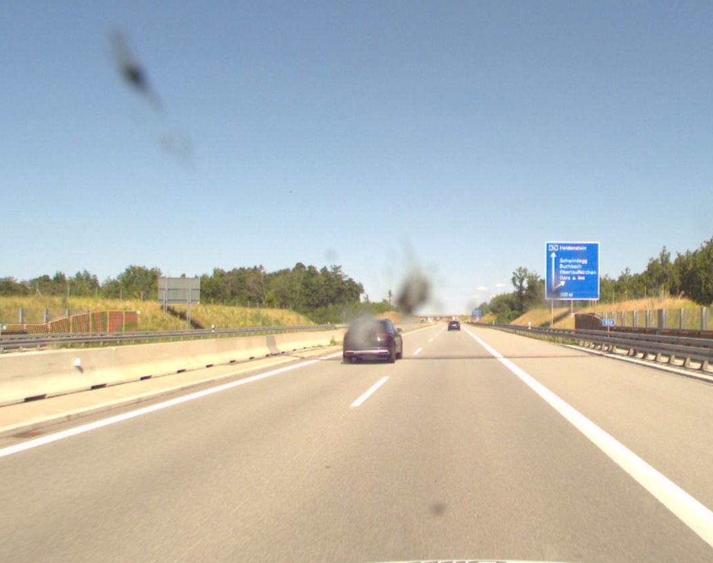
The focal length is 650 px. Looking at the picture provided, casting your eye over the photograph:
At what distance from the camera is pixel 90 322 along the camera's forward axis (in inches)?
1656

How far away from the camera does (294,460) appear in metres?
7.13

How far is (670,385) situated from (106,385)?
12.0 m

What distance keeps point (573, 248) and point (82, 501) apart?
61.2 m

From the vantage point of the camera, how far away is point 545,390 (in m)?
13.2

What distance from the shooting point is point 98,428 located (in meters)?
10.00

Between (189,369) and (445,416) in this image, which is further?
(189,369)

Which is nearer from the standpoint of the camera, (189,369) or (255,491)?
(255,491)

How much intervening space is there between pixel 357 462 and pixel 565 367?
1363 cm

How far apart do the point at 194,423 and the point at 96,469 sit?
9.77ft

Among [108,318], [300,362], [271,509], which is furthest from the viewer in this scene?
[108,318]

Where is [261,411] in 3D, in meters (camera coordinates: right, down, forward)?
(-1.52, 2.18, 11.22)

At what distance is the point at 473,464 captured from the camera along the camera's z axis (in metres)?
6.59

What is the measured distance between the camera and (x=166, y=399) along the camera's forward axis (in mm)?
13661

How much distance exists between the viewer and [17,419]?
33.6 ft

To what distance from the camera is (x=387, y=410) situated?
10832 mm

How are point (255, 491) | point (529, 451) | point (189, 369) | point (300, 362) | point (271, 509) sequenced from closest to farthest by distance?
point (271, 509), point (255, 491), point (529, 451), point (189, 369), point (300, 362)

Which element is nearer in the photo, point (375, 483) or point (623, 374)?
point (375, 483)

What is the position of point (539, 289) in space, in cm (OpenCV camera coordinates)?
(1815, 80, 6186)

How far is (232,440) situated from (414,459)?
2.71m

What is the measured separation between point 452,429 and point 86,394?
7.45m

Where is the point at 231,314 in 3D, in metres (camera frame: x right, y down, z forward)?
(-14.15, 3.95, 79.51)

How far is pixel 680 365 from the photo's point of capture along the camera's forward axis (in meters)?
17.6
